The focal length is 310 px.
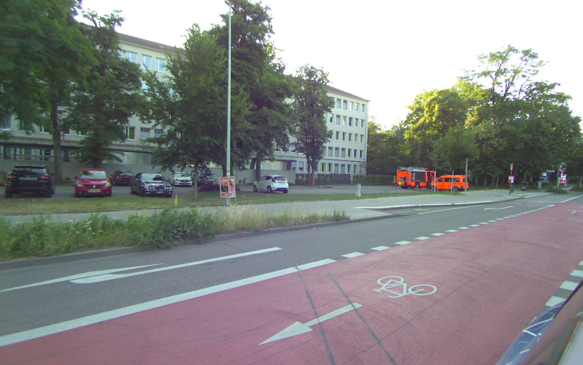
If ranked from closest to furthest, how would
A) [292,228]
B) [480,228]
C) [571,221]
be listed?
1. [292,228]
2. [480,228]
3. [571,221]

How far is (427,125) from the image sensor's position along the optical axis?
2258 inches

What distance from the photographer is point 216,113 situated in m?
15.7

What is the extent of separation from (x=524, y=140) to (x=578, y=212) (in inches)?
1476

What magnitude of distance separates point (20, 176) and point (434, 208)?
21.0 meters

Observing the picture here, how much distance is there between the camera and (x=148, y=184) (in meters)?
17.8

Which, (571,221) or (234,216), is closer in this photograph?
(234,216)

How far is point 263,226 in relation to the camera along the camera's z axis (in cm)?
873

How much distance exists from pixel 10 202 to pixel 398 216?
15973 millimetres

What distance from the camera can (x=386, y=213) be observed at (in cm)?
1311

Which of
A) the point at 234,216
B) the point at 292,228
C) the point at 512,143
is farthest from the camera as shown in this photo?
the point at 512,143

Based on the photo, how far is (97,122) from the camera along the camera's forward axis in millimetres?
27382

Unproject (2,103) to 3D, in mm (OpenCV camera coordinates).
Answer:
(-12737, -3326, 13265)

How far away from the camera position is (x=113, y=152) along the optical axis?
1256 inches

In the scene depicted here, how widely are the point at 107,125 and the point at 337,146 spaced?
1681 inches

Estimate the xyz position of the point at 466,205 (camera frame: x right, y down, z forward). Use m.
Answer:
(11.09, 1.37, 19.44)

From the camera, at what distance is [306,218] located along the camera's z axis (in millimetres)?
10166

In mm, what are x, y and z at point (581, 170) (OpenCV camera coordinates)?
(53572, -2078, 56966)

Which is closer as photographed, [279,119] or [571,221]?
[571,221]

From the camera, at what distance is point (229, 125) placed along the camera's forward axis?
1456 centimetres

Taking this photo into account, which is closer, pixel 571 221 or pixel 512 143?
pixel 571 221

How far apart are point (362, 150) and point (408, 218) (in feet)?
184

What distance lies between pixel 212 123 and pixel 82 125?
1700 centimetres
